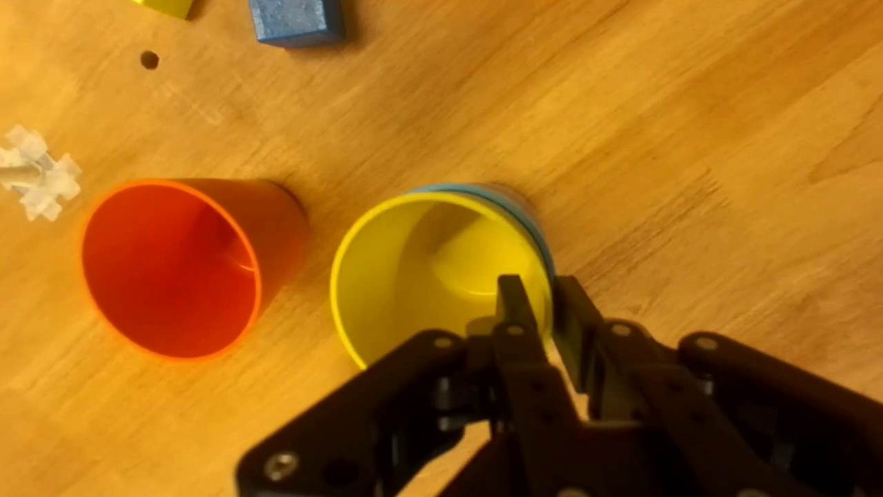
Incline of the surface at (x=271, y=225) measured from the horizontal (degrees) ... 82 deg
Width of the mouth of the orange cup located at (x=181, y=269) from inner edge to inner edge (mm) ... 72 millimeters
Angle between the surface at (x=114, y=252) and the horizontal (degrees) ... 81 deg
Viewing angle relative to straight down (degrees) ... 17 deg
